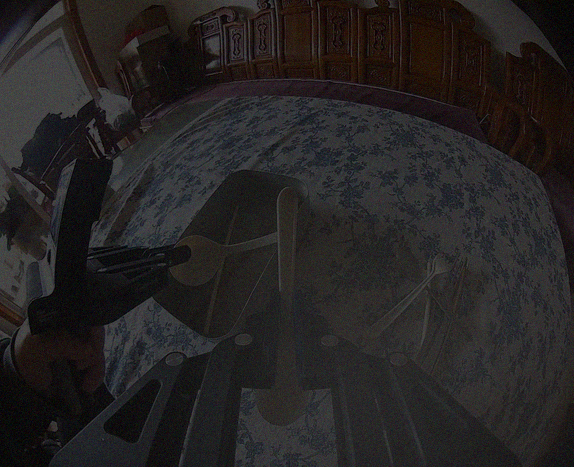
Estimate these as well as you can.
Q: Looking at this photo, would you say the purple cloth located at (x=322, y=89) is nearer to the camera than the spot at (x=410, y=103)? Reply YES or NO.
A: NO
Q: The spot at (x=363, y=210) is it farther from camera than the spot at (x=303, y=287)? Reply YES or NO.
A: YES
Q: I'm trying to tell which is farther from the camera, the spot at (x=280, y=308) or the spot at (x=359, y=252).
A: The spot at (x=359, y=252)
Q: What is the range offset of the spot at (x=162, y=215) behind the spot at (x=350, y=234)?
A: 3.3 inches
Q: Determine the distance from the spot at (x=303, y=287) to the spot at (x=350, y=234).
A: 3.6 inches
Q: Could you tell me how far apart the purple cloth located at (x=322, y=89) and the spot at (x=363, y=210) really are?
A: 34.1 inches
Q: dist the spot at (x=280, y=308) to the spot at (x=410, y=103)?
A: 39.9 inches
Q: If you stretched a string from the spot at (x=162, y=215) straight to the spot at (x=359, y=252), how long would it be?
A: 13.3 inches
